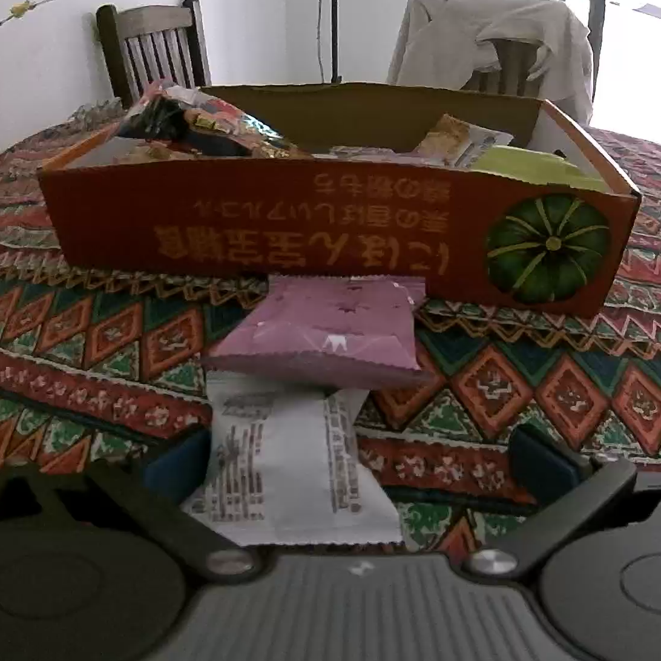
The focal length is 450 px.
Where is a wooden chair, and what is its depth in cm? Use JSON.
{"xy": [153, 44], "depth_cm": 83.1}
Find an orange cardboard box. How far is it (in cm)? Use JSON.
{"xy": [338, 244], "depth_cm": 21.0}
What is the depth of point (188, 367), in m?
0.187
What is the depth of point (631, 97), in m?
2.723
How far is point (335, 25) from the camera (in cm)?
145.6
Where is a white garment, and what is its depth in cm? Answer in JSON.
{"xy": [489, 38], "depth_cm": 95.2}
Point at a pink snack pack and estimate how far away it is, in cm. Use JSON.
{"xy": [325, 335], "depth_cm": 14.3}
